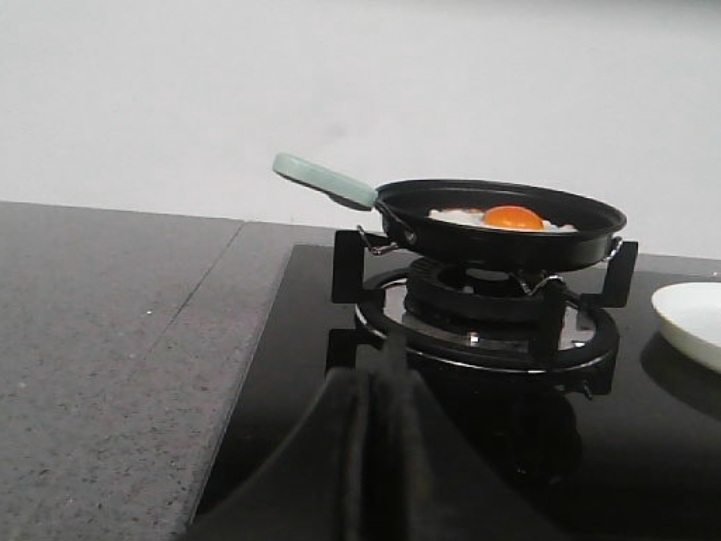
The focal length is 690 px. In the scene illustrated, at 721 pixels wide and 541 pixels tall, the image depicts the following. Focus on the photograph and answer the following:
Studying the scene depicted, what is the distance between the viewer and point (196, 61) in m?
0.687

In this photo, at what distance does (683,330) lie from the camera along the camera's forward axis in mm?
432

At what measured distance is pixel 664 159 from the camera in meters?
0.714

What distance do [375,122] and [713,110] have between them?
34.3cm

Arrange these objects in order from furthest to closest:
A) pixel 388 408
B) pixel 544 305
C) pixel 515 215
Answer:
pixel 515 215 > pixel 544 305 > pixel 388 408

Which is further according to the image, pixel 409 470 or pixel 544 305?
pixel 544 305

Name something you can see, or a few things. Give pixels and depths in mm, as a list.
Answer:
- pale green handle (323, 179): 377 mm
- black frying pan (492, 246): 386 mm

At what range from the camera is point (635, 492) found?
0.299m

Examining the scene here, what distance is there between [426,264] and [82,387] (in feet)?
0.729

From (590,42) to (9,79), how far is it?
0.573 meters

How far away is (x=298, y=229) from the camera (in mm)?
719

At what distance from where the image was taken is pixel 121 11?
0.672 m

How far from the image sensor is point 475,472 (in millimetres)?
81

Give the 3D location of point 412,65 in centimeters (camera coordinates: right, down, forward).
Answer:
(5.2, -20.4, 68.8)

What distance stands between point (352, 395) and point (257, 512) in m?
0.038

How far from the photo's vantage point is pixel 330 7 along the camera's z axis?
2.198 feet

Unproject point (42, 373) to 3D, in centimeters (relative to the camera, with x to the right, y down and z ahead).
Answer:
(-16.8, 5.4, 37.5)

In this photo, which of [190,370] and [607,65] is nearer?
[190,370]
